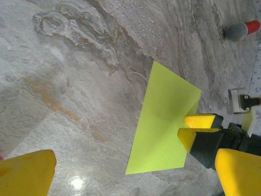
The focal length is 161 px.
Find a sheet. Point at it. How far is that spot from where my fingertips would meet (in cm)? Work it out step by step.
Where the fingertips would meet: at (134, 158), depth ≈ 9.3 cm
Sheet: at (165, 122), depth ≈ 30.8 cm
Ahead = object depth - fingertip depth = 30.8 - 9.3 = 21.5 cm
Right of the fingertips ≈ 6.2 cm
Down from the fingertips ≈ 1.2 cm
Straight-line distance = √(ahead² + right² + down²) = √(21.5² + 6.2² + 1.2²) = 22.4 cm
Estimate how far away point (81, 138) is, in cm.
19.5
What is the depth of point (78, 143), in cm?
19.3
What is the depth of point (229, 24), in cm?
46.6
